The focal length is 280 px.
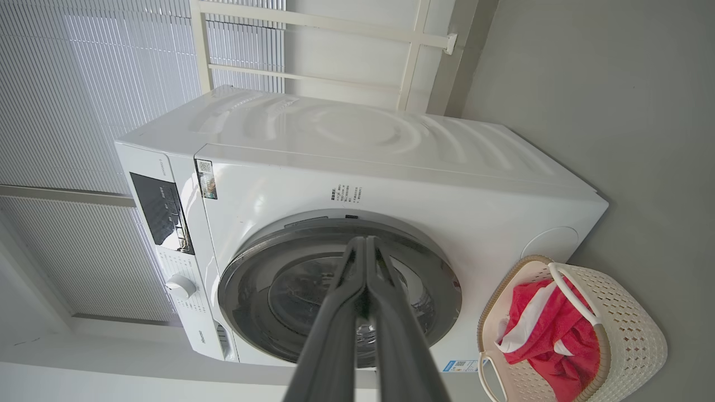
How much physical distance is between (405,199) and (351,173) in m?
0.100

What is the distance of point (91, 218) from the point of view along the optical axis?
63.57 inches

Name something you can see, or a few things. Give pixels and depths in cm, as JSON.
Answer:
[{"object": "white railing", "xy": [334, 25], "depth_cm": 108.1}]

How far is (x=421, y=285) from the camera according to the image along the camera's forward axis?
554 millimetres

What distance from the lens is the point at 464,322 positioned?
64.6cm

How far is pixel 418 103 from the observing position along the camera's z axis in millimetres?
1331

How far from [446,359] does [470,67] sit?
3.412 ft

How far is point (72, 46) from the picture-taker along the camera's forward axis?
116.7 cm

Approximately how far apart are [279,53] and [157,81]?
0.598m

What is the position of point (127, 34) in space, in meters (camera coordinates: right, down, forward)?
(-0.984, -0.823, 1.156)

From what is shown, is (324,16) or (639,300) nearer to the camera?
(639,300)

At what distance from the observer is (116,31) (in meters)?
1.146

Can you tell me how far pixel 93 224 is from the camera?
163.7 centimetres

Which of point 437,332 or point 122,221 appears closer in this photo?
point 437,332

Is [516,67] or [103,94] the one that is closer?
[516,67]

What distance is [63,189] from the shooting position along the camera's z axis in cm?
156.0

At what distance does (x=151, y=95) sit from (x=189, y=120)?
1.120 meters

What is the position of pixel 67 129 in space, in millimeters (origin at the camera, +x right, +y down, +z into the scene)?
(-1477, -483, 1372)
